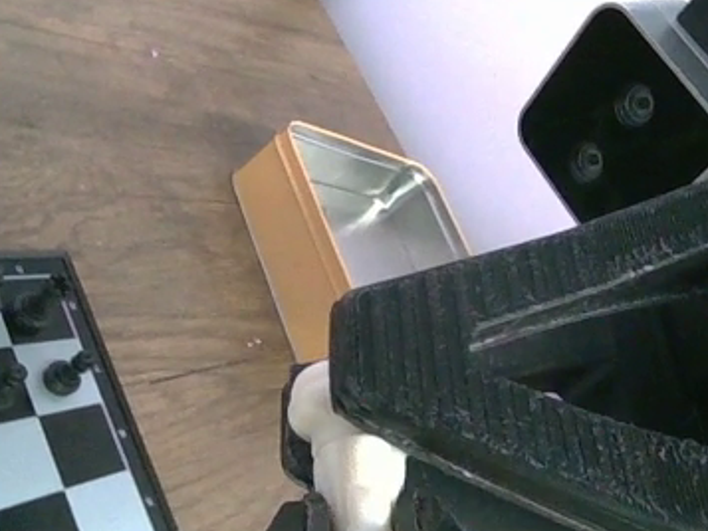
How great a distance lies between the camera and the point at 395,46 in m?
0.850

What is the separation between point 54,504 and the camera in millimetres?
300

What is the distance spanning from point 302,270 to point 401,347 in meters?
0.399

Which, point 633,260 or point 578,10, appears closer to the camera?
point 633,260

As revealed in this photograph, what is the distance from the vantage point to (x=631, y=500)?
82 mm

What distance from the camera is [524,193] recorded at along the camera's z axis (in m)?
0.773

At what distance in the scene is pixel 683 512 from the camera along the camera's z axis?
3.19 inches

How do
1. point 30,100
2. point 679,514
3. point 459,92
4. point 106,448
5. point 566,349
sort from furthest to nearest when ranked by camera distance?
point 459,92 → point 30,100 → point 106,448 → point 566,349 → point 679,514

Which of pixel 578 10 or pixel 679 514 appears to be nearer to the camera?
pixel 679 514

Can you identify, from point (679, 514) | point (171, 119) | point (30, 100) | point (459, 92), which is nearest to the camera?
point (679, 514)

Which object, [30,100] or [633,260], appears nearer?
[633,260]

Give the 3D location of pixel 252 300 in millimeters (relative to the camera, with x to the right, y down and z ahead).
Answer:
(-62, 21, 483)

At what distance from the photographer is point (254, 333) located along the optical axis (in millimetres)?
468

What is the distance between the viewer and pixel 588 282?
9.6 cm

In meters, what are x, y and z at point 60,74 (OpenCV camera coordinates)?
(-0.174, -0.114, 0.460)

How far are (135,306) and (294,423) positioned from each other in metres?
0.324

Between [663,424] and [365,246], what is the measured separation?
497 millimetres

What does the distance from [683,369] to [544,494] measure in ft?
0.206

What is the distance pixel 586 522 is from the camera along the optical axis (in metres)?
0.088

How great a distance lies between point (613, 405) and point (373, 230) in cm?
52.0

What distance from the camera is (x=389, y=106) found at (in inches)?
33.66

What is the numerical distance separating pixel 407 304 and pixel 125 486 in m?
0.273

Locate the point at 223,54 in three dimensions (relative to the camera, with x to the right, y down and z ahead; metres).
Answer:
(-0.104, -0.168, 0.618)
